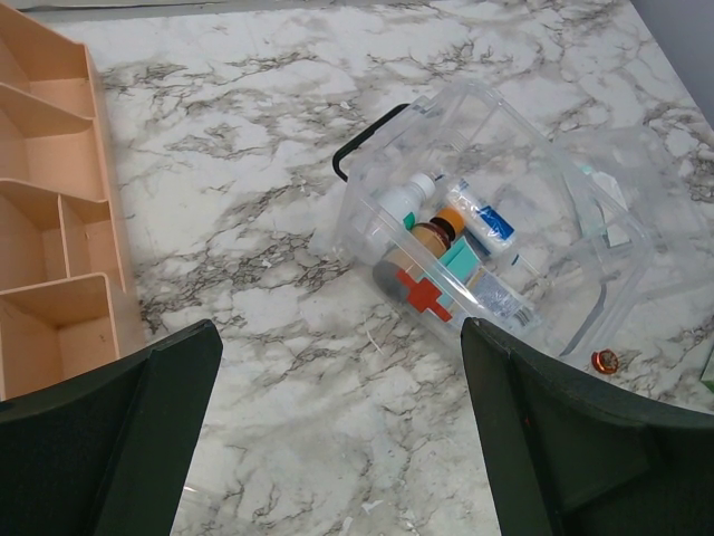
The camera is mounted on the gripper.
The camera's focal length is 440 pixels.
(1) what is distance between the teal box at pixel column 457, row 259 and the white bottle at pixel column 408, row 202
Solution: About 7 centimetres.
(2) Tell me the distance from the viewpoint to the red cross at pixel column 424, row 294.
Solution: About 35 centimetres.
(3) Order the medicine kit at pixel column 508, row 168 and the worktop at pixel column 279, row 370 by distance to the camera: which is closest?
Solution: The worktop.
(4) At what distance from the camera does the point at column 517, row 131 appear?
Solution: About 37 centimetres.
(5) Is the point at column 569, row 145 nearer to the camera than the teal box at pixel column 457, row 259, or the other way round?
Solution: The teal box at pixel column 457, row 259.
(6) Estimate how far from the lens the brown jar at pixel column 438, row 230 is.
Solution: About 40 centimetres.
(7) Could you estimate how far the white bottle at pixel column 408, row 202 is from the camera?
Solution: About 40 centimetres.
(8) Give me the depth of the point at column 271, row 329.
Solution: About 38 centimetres.
